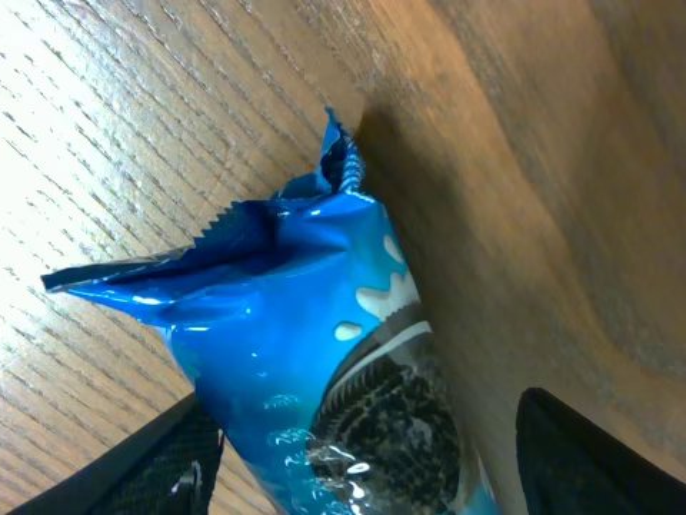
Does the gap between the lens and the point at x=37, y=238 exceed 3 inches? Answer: Yes.
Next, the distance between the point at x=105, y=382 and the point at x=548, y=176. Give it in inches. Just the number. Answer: 4.5
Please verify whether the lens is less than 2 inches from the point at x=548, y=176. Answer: No.
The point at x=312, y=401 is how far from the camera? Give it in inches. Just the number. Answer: 2.7
